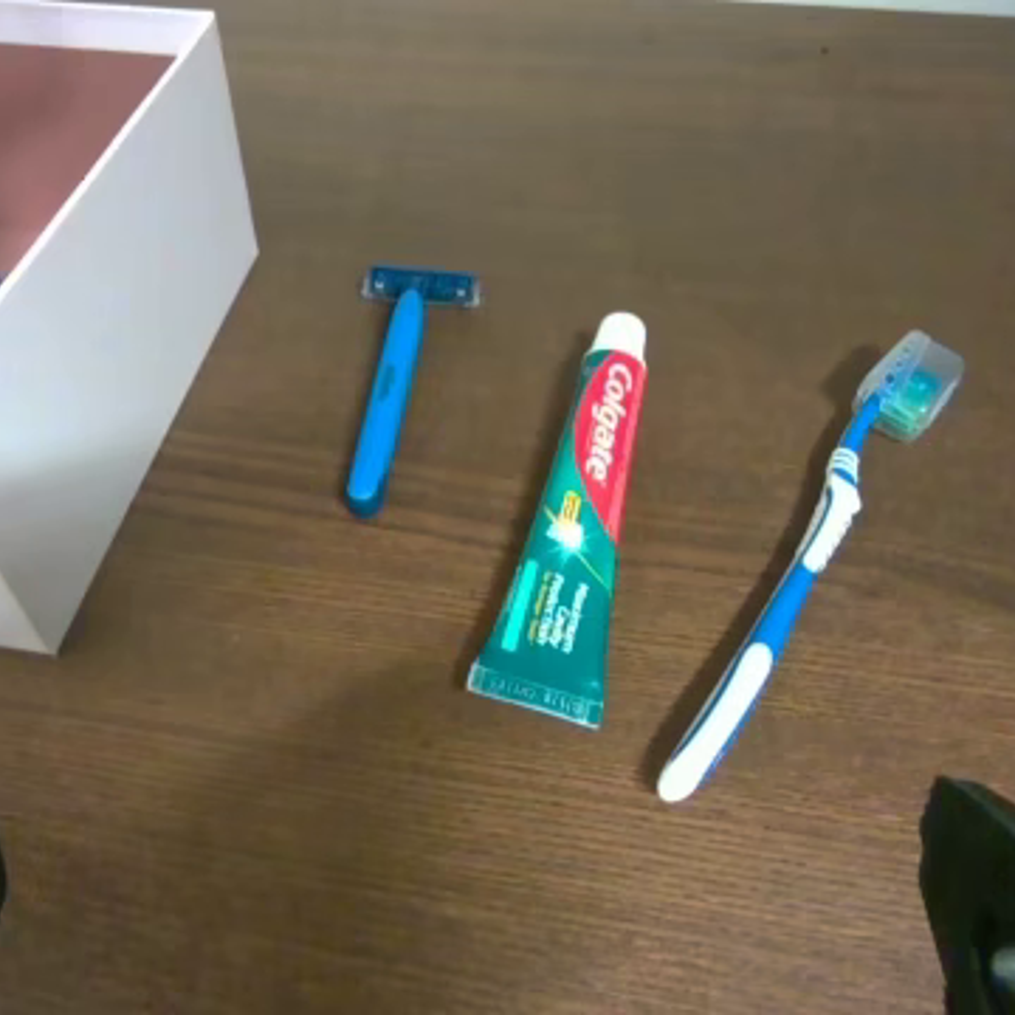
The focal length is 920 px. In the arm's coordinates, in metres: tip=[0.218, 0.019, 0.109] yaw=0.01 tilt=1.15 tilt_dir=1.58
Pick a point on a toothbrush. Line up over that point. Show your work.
Toothbrush: pixel (912, 382)
Spot straight below the gripper: below the picture
Error right in the picture ≈ 0.153 m
Error up in the picture ≈ 0.189 m
Picture right, in the arm's axes = (cos(yaw), sin(yaw)) = (cos(0.01), sin(0.01)) = (1.000, 0.010)
Picture up, in the arm's axes = (-sin(yaw), cos(yaw)) = (-0.010, 1.000)
Move = error right * picture right + error up * picture up = 0.153 * (1.000, 0.010) + 0.189 * (-0.010, 1.000) = (0.151, 0.191) m
New position = tip + move = (0.218, 0.019) + (0.151, 0.191) = (0.369, 0.210) m
Length of the move = sqrt(0.151^2 + 0.191^2) = 0.243 m
Lined up before moving (within 0.02 m)? 0.243 >= 0.02, so no
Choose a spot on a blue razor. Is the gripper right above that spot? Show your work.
Blue razor: pixel (418, 286)
Spot straight below the gripper: below the picture
Error right in the picture ≈ -0.009 m
Error up in the picture ≈ 0.249 m
Picture right, in the arm's axes = (cos(yaw), sin(yaw)) = (cos(0.01), sin(0.01)) = (1.000, 0.010)
Picture up, in the arm's axes = (-sin(yaw), cos(yaw)) = (-0.010, 1.000)
Move = error right * picture right + error up * picture up = -0.009 * (1.000, 0.010) + 0.249 * (-0.010, 1.000) = (-0.011, 0.249) m
New position = tip + move = (0.218, 0.019) + (-0.011, 0.249) = (0.207, 0.268) m
Length of the move = sqrt((-0.011)^2 + 0.249^2) = 0.249 m
Lined up (within 0.02 m)? 0.249 >= 0.02, so no
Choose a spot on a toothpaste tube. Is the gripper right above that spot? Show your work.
Toothpaste tube: pixel (542, 661)
Spot straight below the gripper: below the picture
Error right in the picture ≈ 0.026 m
Error up in the picture ≈ 0.089 m
Picture right, in the arm's axes = (cos(yaw), sin(yaw)) = (cos(0.01), sin(0.01)) = (1.000, 0.010)
Picture up, in the arm's axes = (-sin(yaw), cos(yaw)) = (-0.010, 1.000)
Move = error right * picture right + error up * picture up = 0.026 * (1.000, 0.010) + 0.089 * (-0.010, 1.000) = (0.025, 0.089) m
New position = tip + move = (0.218, 0.019) + (0.025, 0.089) = (0.243, 0.108) m
Length of the move = sqrt(0.025^2 + 0.089^2) = 0.092 m
Lined up (within 0.02 m)? 0.092 >= 0.02, so no
